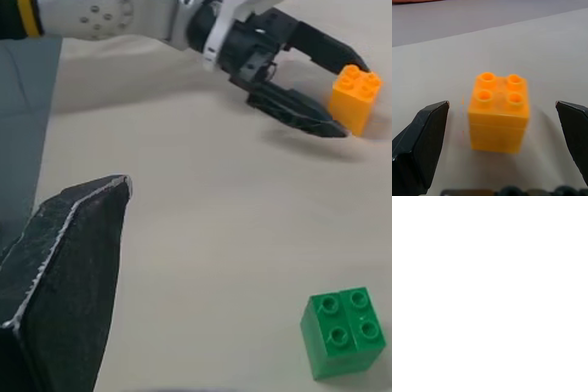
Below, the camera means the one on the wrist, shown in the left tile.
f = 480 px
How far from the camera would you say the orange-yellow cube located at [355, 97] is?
Roughly 35 cm

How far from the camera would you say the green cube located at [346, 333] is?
Roughly 23 cm

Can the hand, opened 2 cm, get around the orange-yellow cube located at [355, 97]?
No

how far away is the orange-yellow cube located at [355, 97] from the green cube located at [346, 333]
Roughly 17 cm

